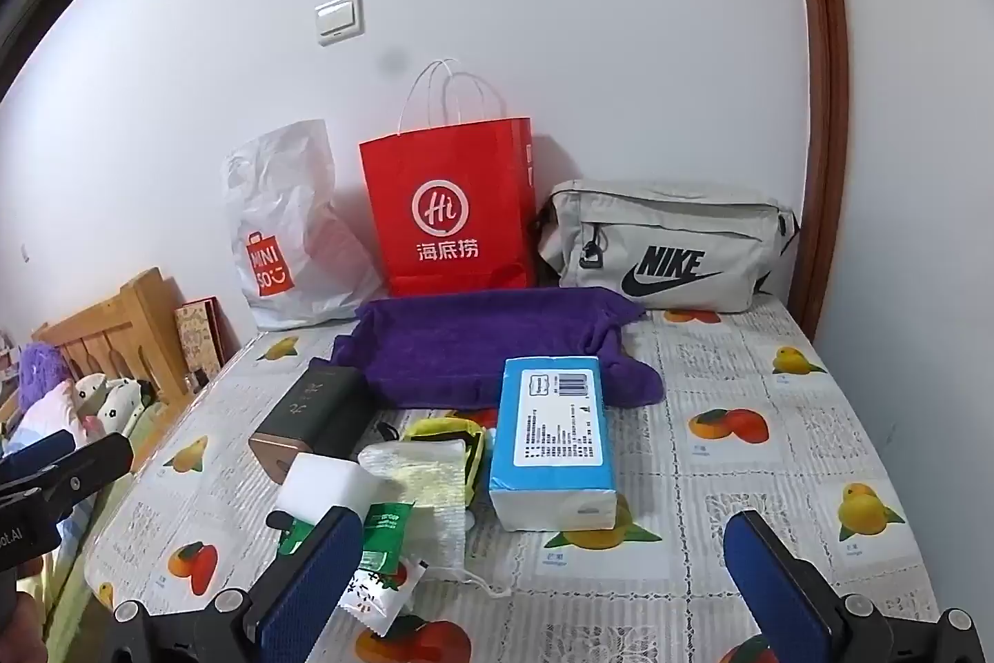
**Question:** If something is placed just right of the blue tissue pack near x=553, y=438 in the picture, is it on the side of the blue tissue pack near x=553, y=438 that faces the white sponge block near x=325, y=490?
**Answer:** No.

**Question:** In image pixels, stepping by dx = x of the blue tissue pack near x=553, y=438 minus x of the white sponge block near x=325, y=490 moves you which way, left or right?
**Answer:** Right.

